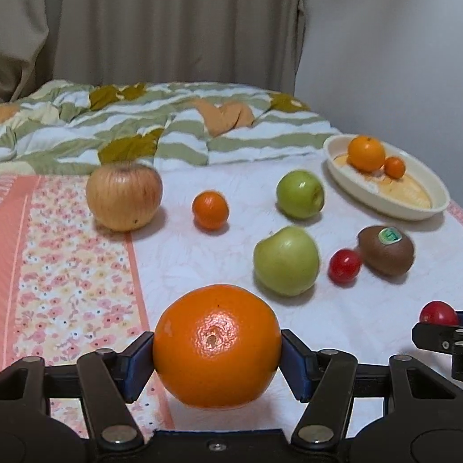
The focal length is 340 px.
> Is it correct to say that the green apple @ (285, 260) sits farther from the camera than the large orange @ (216, 341)? Return JSON.
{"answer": "yes"}
> If the green apple and the large orange @ (216, 341) swapped places, would the green apple look smaller to the camera afterward? Return JSON.
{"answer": "no"}
